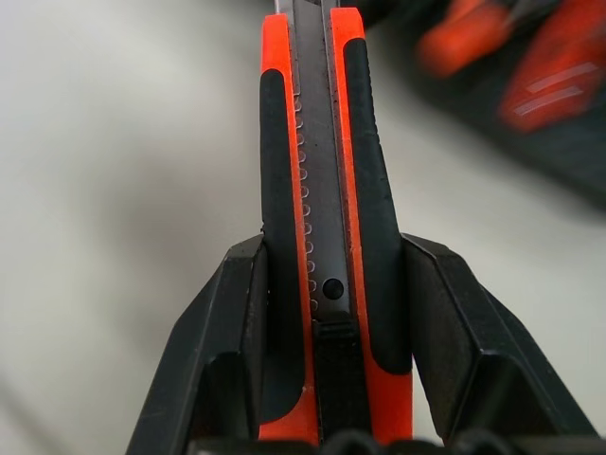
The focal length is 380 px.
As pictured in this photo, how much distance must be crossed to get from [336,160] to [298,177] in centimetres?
1.3

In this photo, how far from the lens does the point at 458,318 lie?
0.063 metres

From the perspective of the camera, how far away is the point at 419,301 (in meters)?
0.079

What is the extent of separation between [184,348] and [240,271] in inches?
0.74

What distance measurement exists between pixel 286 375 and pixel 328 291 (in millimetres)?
22

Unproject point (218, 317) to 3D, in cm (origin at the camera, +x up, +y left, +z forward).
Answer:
(-1.5, 1.5, 6.4)

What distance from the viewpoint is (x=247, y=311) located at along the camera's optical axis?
65mm

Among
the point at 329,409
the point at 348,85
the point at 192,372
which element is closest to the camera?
the point at 192,372

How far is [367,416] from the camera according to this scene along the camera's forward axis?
80 mm

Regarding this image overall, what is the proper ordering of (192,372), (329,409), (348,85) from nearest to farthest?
1. (192,372)
2. (329,409)
3. (348,85)

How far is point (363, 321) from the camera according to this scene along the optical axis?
0.084 m

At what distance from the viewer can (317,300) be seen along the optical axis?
0.294ft

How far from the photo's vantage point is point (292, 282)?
0.283 ft

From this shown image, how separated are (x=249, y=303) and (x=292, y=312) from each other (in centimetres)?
2.0

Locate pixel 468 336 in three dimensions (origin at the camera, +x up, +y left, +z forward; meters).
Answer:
(-0.018, -0.027, 0.060)

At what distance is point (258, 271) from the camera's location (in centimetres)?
8.0

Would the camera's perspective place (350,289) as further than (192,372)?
Yes

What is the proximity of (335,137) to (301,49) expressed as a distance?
0.033 metres

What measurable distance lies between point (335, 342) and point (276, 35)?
87 mm

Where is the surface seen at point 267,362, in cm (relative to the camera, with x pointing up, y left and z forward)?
(-3.0, 0.8, 8.2)

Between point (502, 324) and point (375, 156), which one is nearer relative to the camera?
point (502, 324)

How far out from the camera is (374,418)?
0.082 meters
